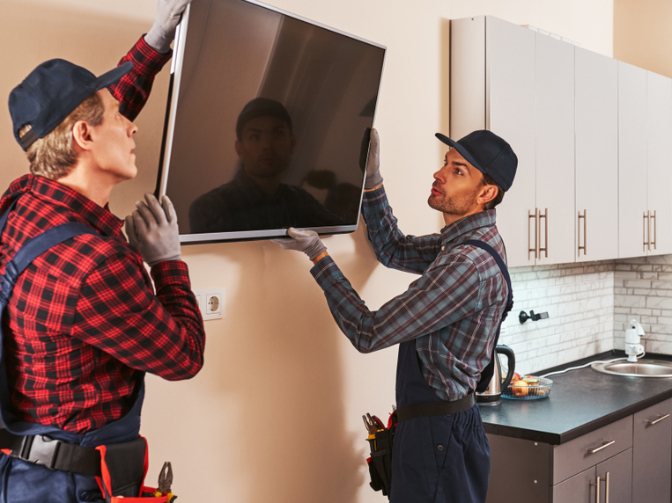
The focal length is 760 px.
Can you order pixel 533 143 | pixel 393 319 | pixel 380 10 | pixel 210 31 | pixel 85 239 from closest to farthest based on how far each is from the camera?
pixel 85 239 → pixel 210 31 → pixel 393 319 → pixel 380 10 → pixel 533 143

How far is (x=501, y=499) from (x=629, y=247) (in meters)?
1.63

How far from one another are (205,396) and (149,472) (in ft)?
0.77

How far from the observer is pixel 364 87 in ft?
7.27

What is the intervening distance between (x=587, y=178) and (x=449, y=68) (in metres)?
0.98

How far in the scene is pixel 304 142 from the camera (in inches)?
80.5

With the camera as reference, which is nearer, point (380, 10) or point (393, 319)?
point (393, 319)

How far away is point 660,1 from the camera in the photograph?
4234 millimetres

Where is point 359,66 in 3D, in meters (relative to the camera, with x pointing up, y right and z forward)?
(0.53, 0.07, 2.17)

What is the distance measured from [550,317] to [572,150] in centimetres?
97

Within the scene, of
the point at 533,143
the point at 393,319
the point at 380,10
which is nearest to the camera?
the point at 393,319

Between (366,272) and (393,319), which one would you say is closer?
(393,319)

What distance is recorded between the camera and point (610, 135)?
357 cm

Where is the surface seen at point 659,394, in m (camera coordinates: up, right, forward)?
(-0.63, 1.43, 3.30)

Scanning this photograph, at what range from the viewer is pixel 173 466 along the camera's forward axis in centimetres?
193

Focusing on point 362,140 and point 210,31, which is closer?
point 210,31

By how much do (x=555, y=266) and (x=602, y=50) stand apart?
4.48 ft

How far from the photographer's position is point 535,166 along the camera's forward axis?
3.05 metres

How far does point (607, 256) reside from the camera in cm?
357

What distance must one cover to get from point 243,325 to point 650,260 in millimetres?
3069

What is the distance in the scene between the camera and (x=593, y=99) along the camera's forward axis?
3.42 metres

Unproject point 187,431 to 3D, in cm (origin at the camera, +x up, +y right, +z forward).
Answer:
(-46, -38, 196)

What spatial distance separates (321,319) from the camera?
7.68ft
